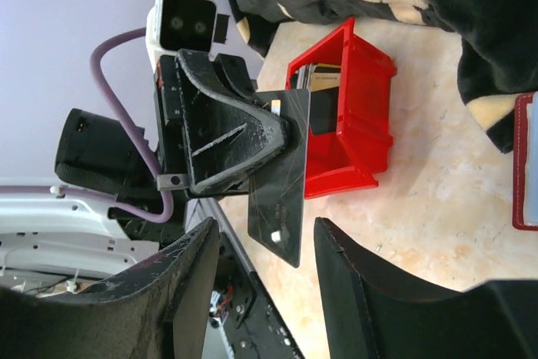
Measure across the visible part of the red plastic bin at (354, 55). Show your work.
True size ≈ 18.1 cm
Edge pixels: (334, 30), (358, 188)
Apparent size = √((358 − 334)² + (188 − 30)²) = 160 px
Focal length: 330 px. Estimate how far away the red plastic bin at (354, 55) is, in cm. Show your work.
Depth = focal length × true size ÷ apparent size = 330 × 18.1 ÷ 160 = 37.3 cm
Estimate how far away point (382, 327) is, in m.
0.061
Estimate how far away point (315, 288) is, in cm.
40.8
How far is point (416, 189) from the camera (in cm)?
32.5
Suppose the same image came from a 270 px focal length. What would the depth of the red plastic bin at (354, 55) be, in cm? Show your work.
Depth = focal length × true size ÷ apparent size = 270 × 18.1 ÷ 160 = 30.5 cm
